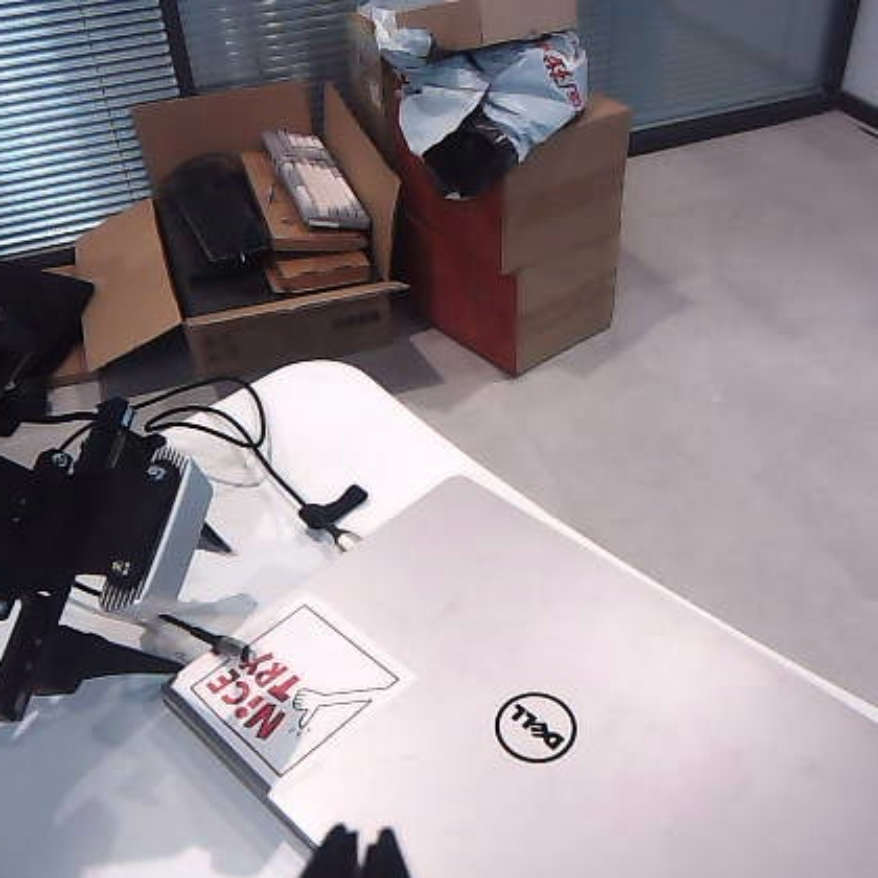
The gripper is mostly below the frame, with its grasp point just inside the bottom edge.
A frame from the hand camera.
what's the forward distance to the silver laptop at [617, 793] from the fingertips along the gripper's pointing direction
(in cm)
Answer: About 24.3 cm.
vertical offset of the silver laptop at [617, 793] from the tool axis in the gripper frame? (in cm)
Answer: It's 26.4 cm down.
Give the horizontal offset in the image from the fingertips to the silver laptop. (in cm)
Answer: It's 7.9 cm right.
